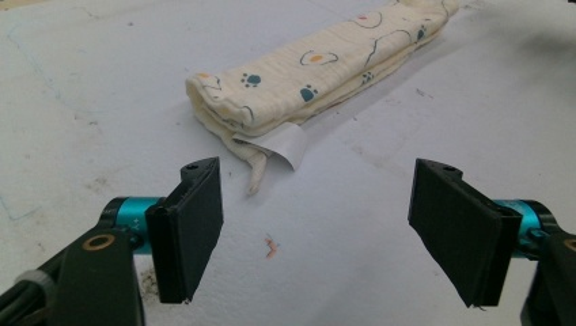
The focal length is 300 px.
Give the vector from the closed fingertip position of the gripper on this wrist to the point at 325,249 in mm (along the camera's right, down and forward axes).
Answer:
(10, 39, 44)

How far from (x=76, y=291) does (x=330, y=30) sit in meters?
0.27

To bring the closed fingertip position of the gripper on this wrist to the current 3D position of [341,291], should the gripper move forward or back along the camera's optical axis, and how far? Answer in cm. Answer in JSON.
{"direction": "forward", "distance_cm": 3.1}

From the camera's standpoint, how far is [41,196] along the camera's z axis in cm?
16.5

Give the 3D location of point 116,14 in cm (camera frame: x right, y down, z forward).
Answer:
(-17.9, -15.5, 30.4)

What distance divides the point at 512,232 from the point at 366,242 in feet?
0.33

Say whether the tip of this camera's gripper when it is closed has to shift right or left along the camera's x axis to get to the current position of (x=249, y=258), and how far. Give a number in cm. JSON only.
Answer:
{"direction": "left", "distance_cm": 3.0}

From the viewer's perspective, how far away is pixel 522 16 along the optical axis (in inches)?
14.99

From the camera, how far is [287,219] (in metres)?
0.17

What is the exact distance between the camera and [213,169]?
96mm

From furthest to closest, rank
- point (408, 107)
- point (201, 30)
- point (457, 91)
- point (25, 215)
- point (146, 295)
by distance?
1. point (201, 30)
2. point (457, 91)
3. point (408, 107)
4. point (25, 215)
5. point (146, 295)

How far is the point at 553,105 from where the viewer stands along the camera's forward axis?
0.26 metres

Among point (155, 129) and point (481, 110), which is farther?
point (481, 110)

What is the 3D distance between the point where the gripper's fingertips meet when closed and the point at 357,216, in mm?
71

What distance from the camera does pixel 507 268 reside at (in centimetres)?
6.9

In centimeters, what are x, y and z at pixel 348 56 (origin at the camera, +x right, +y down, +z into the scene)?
(4.7, -8.3, 22.9)

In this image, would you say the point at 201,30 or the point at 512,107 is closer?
the point at 512,107

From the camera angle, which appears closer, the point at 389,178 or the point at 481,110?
the point at 389,178

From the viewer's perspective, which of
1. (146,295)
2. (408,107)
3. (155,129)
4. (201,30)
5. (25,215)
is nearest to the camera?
(146,295)

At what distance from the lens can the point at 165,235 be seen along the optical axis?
0.225 ft

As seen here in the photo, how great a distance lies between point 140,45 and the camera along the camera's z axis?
0.27m

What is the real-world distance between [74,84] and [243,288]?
0.21 meters

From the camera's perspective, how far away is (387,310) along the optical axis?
141 mm

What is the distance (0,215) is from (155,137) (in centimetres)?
8.9

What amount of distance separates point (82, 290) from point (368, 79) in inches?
9.44

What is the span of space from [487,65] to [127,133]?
33.2 centimetres

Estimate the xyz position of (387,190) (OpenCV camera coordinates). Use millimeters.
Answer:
(63, 18, 186)
